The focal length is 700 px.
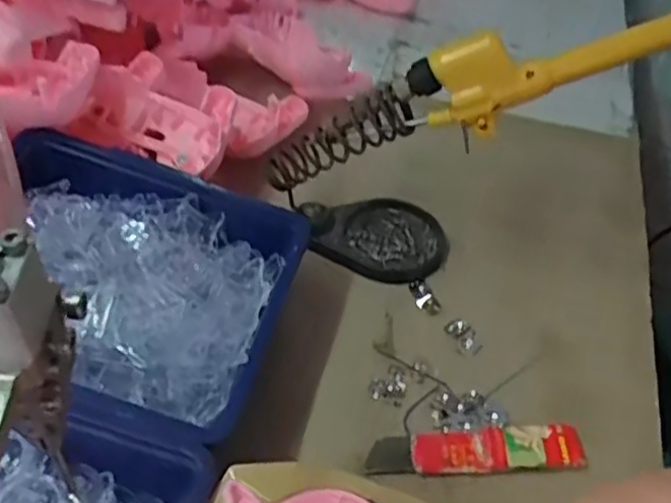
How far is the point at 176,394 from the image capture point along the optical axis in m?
0.319

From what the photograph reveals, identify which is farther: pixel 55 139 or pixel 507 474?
pixel 55 139

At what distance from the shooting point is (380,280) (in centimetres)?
42.2

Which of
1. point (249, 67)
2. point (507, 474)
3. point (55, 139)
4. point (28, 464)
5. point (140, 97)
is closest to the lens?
point (28, 464)

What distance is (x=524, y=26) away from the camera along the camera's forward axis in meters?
0.757

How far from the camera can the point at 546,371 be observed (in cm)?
38.4

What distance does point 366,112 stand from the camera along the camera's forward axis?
37.2cm

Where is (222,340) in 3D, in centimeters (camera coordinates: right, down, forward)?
(-5.3, 4.2, 32.9)

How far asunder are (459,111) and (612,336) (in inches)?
6.29

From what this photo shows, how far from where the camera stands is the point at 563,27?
0.758 meters

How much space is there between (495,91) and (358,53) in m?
0.265

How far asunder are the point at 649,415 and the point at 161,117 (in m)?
0.330

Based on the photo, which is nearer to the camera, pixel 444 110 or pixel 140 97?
pixel 444 110

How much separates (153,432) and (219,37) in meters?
0.321

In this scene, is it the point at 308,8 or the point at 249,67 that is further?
the point at 308,8

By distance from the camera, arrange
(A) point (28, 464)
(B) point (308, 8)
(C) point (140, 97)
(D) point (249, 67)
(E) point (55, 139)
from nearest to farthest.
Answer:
(A) point (28, 464) → (E) point (55, 139) → (C) point (140, 97) → (D) point (249, 67) → (B) point (308, 8)

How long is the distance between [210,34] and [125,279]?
242 millimetres

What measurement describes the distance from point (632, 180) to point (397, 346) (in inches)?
8.54

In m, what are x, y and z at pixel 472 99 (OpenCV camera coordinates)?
(0.069, -0.076, 0.353)

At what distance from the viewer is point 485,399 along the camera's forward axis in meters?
0.368

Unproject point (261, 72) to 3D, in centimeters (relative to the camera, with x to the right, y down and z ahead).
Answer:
(-5.5, -13.2, 51.7)

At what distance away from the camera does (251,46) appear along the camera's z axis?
512 millimetres

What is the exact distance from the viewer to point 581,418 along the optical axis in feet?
1.215
